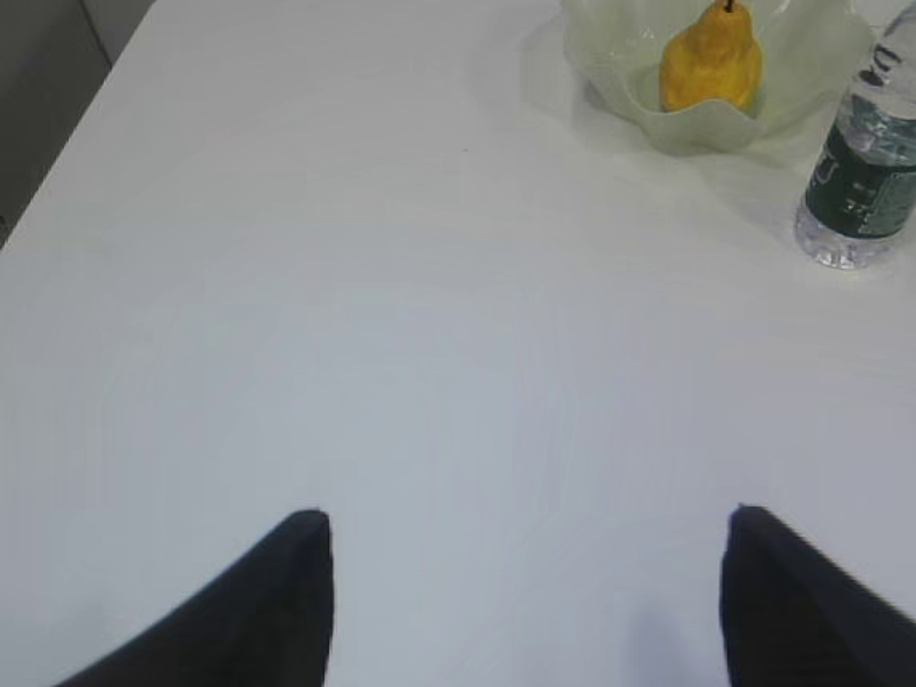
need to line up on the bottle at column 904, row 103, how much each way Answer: Right 192 mm, up 49 mm.
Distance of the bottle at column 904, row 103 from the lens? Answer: Approximately 398 mm.
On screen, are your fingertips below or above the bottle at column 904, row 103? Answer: Below.
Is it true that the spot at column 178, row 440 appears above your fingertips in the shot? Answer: Yes.
